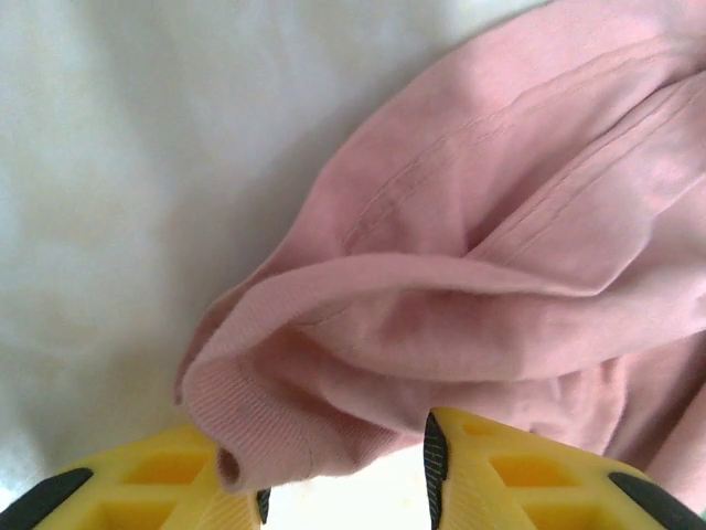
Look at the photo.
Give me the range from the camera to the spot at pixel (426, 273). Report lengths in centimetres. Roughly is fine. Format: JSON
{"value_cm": 10}
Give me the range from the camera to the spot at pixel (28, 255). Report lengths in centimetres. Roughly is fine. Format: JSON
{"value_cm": 7}
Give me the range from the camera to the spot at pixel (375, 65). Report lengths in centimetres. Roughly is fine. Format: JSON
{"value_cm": 9}
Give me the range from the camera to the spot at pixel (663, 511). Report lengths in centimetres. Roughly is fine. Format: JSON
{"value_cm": 5}
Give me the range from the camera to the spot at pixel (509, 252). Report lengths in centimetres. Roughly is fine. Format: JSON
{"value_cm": 11}
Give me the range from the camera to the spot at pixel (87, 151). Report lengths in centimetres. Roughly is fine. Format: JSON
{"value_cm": 7}
